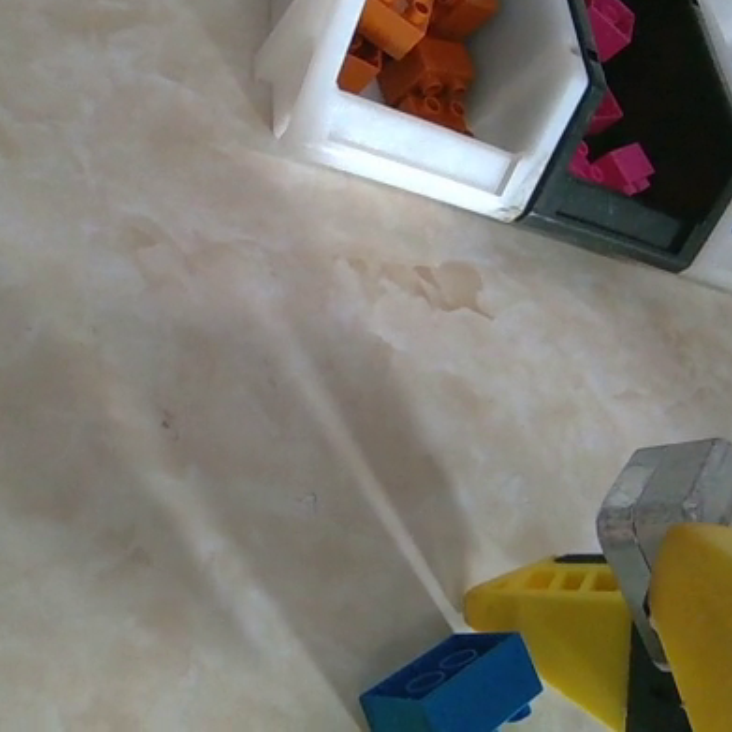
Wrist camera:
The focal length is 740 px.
In the approach direction, what's the distance between the fingertips and the orange-brown lego brick seen at <465, 6>?
(A) 292 mm
(B) 412 mm
A
In the approach direction, what's the distance between the fingertips and the blue lego seen at <476, 684>?
(A) 80 mm
(B) 162 mm
(C) 329 mm
(D) 39 mm
A
Do the fingers need to come up or go down in the wrist cam's view to aim at the orange-brown lego brick seen at <465, 6>?
(A) down
(B) up
B
Gripper-frame vertical error to the blue lego seen at <476, 684>?
(A) 136 mm up
(B) 136 mm down
B
What's the sideways correction so the jaws line up with the orange-brown lego brick seen at <465, 6>?
(A) 82 mm left
(B) 82 mm right
B
